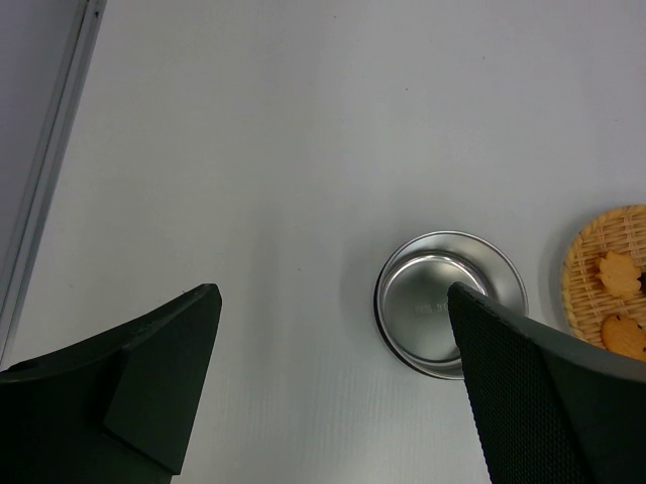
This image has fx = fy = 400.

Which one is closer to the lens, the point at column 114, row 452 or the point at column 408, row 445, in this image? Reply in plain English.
The point at column 114, row 452 is closer to the camera.
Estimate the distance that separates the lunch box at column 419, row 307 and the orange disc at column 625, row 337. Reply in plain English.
About 0.18 m.
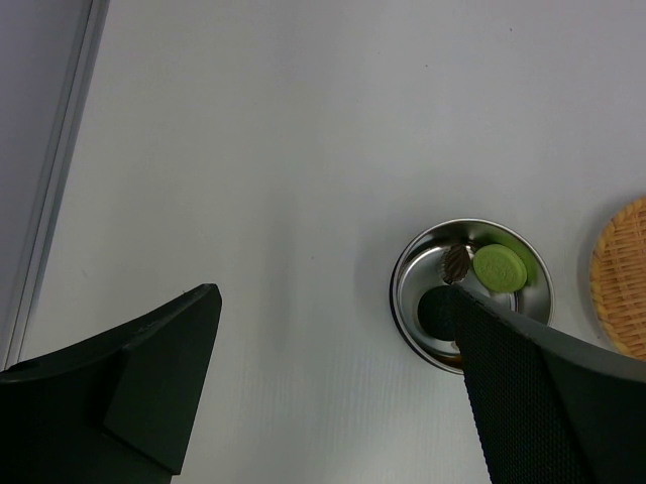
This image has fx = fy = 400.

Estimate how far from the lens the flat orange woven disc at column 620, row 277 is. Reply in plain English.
Somewhere near 0.33 m.
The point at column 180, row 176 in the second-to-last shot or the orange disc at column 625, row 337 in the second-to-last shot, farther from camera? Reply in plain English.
The point at column 180, row 176 in the second-to-last shot, it's more distant.
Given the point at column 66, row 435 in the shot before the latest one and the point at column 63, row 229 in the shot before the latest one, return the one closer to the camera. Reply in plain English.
The point at column 66, row 435 in the shot before the latest one, by the look of it.
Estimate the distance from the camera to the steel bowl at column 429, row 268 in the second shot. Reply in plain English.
Roughly 0.35 m.
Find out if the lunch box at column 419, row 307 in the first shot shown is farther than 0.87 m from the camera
no
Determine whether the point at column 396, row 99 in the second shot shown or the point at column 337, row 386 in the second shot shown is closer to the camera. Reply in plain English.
The point at column 337, row 386 in the second shot shown.
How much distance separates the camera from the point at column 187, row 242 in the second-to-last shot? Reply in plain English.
Somewhere near 0.39 m.
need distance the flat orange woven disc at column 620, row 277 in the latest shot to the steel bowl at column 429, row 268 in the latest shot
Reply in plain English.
About 0.16 m, straight-line.
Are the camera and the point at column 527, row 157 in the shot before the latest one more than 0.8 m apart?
no
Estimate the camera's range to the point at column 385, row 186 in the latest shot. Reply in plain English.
Close to 0.38 m.
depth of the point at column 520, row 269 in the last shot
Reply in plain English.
Roughly 0.31 m from the viewpoint.
